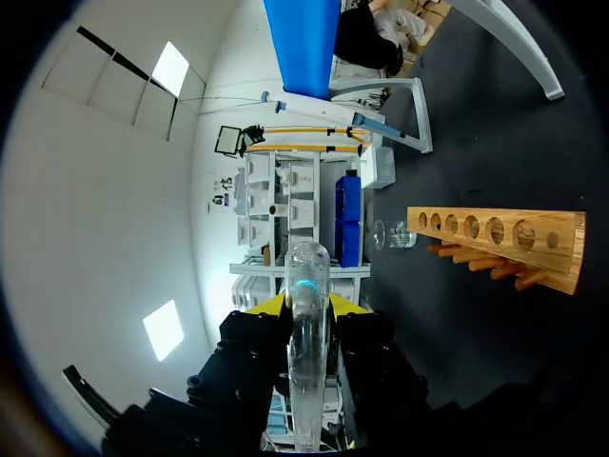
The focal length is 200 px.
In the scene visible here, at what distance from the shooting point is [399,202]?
1.575 feet

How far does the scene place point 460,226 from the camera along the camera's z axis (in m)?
0.149

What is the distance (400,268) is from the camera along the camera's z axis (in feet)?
1.514

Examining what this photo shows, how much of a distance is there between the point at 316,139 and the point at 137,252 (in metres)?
2.329

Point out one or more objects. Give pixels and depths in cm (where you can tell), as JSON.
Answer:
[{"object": "rack", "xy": [496, 238]}, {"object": "glass beaker", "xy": [396, 234]}, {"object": "tube", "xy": [306, 351], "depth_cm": 10.6}]

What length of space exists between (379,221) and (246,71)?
10.165 feet

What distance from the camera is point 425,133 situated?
30.1 centimetres

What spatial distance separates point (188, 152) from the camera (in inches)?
88.69

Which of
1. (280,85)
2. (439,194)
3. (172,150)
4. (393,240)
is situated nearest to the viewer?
(439,194)

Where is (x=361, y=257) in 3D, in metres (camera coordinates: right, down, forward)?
(0.504, 0.338, 1.855)

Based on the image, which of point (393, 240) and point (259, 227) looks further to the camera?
point (259, 227)

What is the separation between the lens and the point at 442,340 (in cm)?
24.2

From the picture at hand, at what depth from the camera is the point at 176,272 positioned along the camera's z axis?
2056mm

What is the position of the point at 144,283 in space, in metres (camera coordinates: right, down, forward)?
(-1.657, 0.617, 1.450)

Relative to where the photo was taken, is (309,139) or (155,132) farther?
(309,139)

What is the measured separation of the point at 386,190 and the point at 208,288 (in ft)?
8.937

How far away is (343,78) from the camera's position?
7.020 ft

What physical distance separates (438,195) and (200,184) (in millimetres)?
2723
